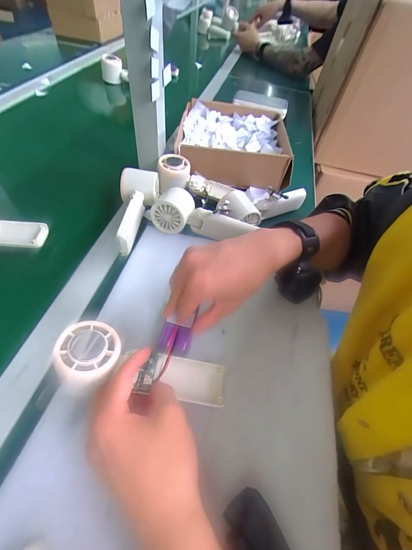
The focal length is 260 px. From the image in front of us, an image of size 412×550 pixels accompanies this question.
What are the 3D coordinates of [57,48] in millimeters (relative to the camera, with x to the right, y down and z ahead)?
(-552, -844, 967)

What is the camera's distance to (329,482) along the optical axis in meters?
0.24

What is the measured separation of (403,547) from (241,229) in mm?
355

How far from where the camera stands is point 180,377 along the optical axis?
270mm

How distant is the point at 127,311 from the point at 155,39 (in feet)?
1.19

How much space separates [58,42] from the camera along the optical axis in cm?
96.3

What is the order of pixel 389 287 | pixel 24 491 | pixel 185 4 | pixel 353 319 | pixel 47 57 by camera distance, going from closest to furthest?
pixel 24 491 < pixel 389 287 < pixel 353 319 < pixel 47 57 < pixel 185 4

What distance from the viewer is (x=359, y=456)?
0.26 metres

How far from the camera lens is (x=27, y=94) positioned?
66.8cm

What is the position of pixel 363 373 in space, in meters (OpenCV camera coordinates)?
(0.166, 0.104, 0.274)

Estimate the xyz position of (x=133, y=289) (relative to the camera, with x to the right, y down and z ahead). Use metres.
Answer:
(-0.094, 0.019, 0.337)

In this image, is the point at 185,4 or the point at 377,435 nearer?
the point at 377,435

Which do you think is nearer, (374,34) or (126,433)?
(126,433)

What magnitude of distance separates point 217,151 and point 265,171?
0.10 m

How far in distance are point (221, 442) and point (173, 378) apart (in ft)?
0.24

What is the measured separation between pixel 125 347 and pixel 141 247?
15.4cm

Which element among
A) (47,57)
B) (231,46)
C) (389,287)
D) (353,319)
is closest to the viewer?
(389,287)

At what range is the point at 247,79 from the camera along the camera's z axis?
94.8 cm

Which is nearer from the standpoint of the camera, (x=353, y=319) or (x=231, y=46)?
(x=353, y=319)

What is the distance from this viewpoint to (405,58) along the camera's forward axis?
563mm

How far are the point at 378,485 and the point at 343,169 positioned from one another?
72.7 cm

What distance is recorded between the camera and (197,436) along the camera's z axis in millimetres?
250

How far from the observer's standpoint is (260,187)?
1.683ft
